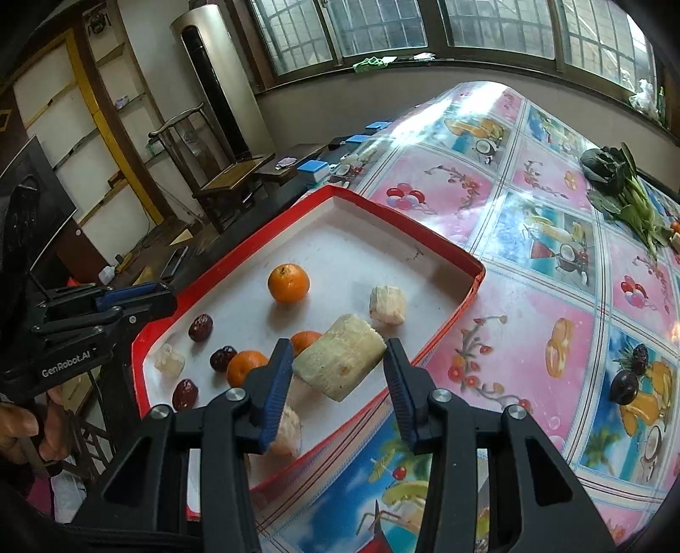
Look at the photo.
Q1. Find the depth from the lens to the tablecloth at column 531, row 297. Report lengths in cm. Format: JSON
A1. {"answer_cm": 17.7}

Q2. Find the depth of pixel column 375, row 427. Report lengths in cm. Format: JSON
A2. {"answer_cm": 15.3}

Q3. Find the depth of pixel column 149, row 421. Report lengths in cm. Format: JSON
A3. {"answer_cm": 5.6}

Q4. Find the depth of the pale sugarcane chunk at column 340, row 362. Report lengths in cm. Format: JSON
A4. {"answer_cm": 10.4}

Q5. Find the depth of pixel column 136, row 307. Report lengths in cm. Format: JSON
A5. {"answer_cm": 13.2}

